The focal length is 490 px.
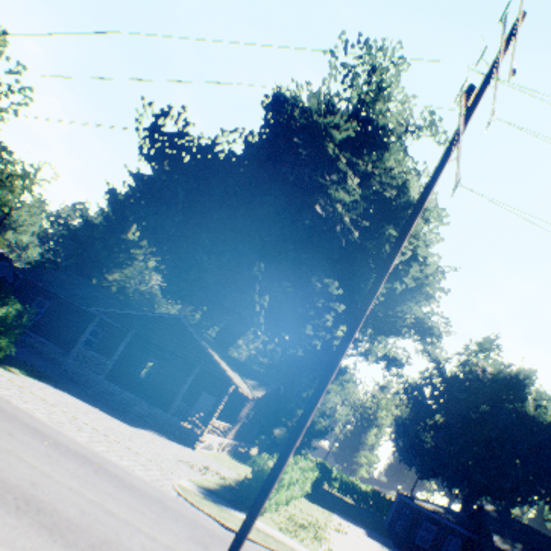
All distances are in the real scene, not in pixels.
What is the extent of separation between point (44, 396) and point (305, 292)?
64.3ft

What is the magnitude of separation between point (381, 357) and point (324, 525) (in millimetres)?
28702

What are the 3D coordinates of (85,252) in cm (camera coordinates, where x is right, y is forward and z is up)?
(-1867, 5386, 203)

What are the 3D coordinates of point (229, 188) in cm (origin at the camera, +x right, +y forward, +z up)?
(-284, 3532, 586)

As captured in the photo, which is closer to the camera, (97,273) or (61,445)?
(61,445)

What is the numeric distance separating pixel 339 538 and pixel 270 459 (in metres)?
8.15

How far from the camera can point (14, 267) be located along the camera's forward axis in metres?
40.6

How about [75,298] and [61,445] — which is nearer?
[61,445]

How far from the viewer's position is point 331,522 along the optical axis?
28.3 metres

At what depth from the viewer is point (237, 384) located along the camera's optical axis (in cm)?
2991

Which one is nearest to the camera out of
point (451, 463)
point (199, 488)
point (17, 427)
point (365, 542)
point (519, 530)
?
point (17, 427)

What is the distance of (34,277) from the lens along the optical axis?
40.4 metres

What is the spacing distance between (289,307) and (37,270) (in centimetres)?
2041

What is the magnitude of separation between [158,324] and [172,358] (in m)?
5.20

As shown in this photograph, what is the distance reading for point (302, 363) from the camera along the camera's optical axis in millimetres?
43473

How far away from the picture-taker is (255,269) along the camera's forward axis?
32.4 metres

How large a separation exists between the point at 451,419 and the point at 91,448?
1926 inches

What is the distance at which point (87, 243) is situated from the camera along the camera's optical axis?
56.8 meters

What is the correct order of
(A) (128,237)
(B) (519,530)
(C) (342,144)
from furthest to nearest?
(A) (128,237)
(C) (342,144)
(B) (519,530)

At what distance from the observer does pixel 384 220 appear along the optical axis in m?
41.6

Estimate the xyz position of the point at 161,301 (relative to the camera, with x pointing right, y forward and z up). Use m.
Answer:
(-16.19, 75.90, -4.12)

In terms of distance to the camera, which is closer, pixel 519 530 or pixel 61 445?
pixel 61 445

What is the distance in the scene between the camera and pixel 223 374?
30.9 m
